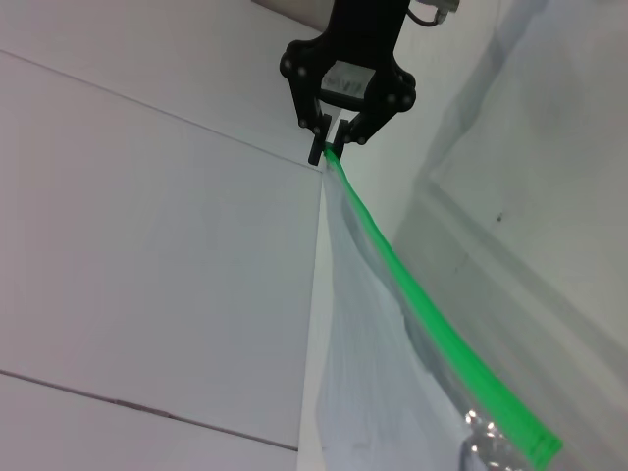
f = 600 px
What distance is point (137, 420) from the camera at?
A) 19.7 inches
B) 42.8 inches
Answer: A) 19.7 inches
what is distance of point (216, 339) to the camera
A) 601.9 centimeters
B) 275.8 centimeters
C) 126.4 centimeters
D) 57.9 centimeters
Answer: D) 57.9 centimeters
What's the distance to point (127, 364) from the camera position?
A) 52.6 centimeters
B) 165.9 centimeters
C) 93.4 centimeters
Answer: A) 52.6 centimeters
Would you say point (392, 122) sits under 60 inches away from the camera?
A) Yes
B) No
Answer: A) Yes
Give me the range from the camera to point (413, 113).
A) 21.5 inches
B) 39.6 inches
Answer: A) 21.5 inches
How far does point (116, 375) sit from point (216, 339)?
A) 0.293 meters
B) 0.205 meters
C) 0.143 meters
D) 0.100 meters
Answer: D) 0.100 meters
